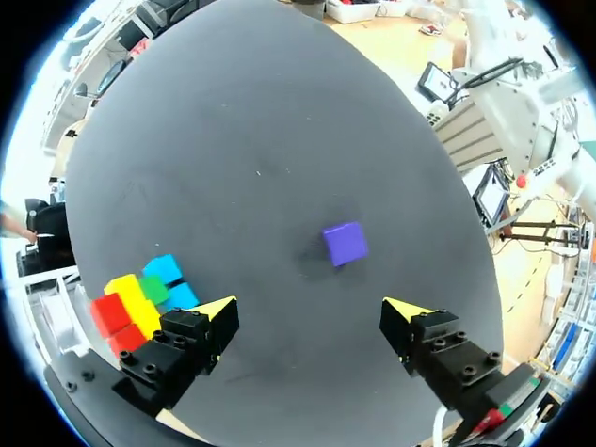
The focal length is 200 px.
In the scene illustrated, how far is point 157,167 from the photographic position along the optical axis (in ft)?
0.657

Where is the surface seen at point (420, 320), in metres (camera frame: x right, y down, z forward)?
(0.051, 0.041, 0.064)

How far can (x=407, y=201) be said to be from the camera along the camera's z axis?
0.583 ft

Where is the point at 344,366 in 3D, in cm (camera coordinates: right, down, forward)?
(5.2, 16.7, 18.3)

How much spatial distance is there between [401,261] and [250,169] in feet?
0.582

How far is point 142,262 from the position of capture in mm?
202

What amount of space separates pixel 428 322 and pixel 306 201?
146 millimetres

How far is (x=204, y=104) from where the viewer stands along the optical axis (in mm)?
195

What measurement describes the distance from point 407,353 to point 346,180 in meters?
0.155

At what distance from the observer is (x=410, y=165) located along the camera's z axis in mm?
177

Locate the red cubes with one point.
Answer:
(116, 324)

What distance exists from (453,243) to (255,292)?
0.735 feet

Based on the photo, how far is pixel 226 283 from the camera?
19.2 centimetres

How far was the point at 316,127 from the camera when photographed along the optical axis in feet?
0.606

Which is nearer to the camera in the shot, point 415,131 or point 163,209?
point 415,131

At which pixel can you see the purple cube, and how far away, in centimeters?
(345, 245), 15.3 centimeters

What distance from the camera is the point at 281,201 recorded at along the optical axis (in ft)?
0.615
